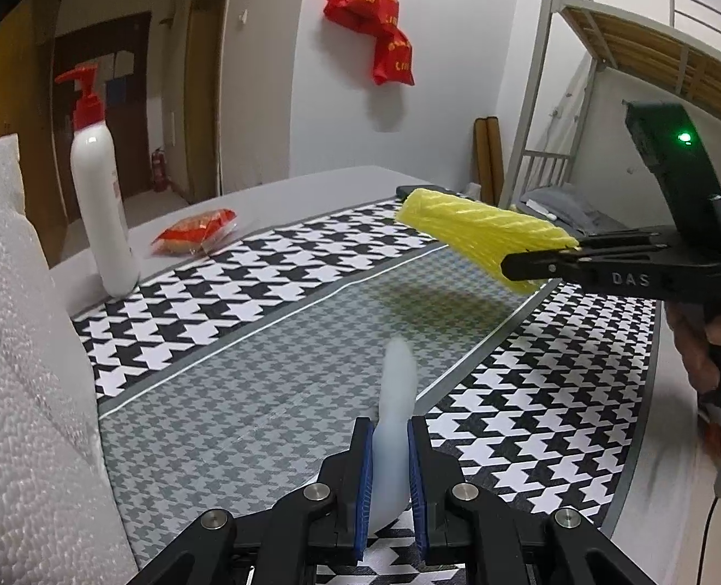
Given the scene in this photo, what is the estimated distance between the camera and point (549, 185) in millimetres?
1565

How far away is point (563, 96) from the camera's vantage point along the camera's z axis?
1.638 meters

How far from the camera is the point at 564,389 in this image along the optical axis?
0.602 ft

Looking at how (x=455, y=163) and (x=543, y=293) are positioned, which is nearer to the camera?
(x=543, y=293)

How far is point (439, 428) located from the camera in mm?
160

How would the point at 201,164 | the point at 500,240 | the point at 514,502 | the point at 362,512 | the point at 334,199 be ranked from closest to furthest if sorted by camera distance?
the point at 362,512 < the point at 514,502 < the point at 500,240 < the point at 334,199 < the point at 201,164

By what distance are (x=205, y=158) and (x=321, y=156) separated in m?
1.555

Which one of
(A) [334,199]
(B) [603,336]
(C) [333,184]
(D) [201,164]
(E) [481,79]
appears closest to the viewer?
(B) [603,336]

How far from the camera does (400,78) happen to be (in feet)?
4.279

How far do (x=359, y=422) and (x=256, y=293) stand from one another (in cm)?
16.5

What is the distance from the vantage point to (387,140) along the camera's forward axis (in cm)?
156.5

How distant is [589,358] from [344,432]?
0.192m

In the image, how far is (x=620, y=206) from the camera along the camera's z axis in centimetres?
162.4

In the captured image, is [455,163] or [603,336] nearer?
[603,336]

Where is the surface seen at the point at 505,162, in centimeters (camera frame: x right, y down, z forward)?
(101.4, -97.8, 214.6)

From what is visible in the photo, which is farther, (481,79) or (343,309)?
(481,79)

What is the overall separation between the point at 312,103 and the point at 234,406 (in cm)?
134.1

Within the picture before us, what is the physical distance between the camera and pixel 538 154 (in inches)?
51.91

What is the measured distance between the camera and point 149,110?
259.3cm

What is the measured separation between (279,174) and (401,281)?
1.281 meters

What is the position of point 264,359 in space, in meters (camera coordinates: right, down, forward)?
(-0.058, 0.039, 0.193)

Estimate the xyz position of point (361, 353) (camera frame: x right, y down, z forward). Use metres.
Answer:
(0.000, 0.037, 0.203)

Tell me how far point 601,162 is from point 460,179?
0.993 meters
